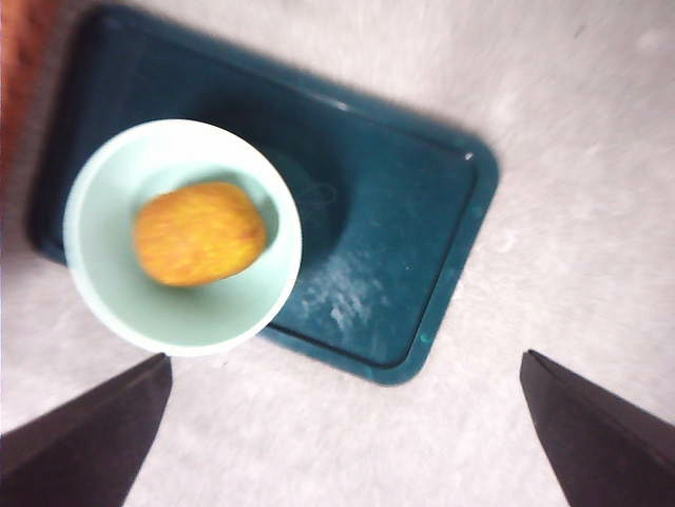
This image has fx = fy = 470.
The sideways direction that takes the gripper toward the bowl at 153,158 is left.
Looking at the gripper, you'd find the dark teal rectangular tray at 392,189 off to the right in this shot.
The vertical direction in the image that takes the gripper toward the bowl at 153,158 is up.
